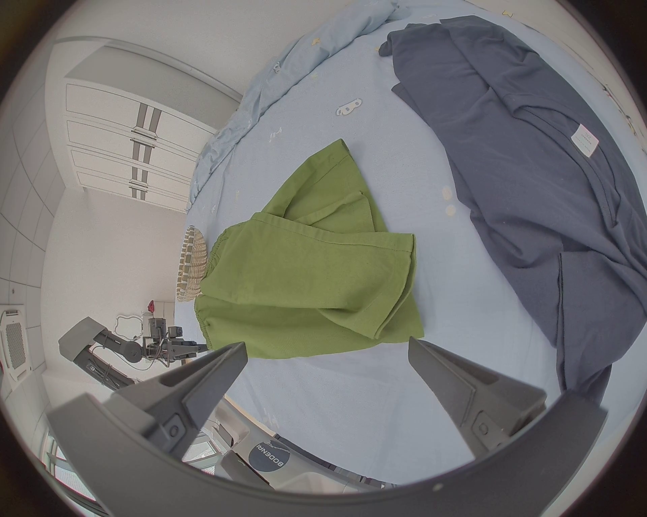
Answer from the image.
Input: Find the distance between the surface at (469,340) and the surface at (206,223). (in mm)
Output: 831 mm or so.
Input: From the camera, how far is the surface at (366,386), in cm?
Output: I'd estimate 16.1 cm.
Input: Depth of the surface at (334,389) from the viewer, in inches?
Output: Somewhere near 7.2 in.
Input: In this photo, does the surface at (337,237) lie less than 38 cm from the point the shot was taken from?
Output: yes
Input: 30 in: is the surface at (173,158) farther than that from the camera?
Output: yes
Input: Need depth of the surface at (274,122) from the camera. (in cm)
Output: I'd say 41.7 cm.
